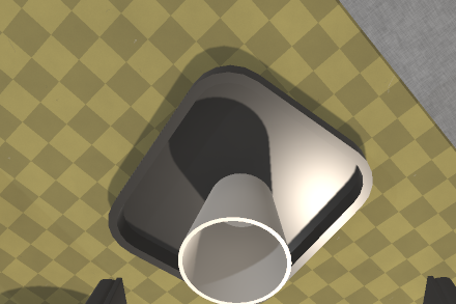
From the wrist cam's point of view, where is the spot at (304, 100) relative to the gripper's aim, horizontally and vertically? [inches]
=> right by 1.0 inches, then up by 0.6 inches
how much further does the gripper need to advance to be level with the cup at (236, 247)
[inches]
=> about 6.6 inches
Of the tray at (236, 146) and the spot at (75, 219), which do my fingertips lie closer to?
=> the tray at (236, 146)
Find the left/right offset of the cup at (236, 247) relative to the tips of the gripper. [inches]
=> left by 1.2 inches
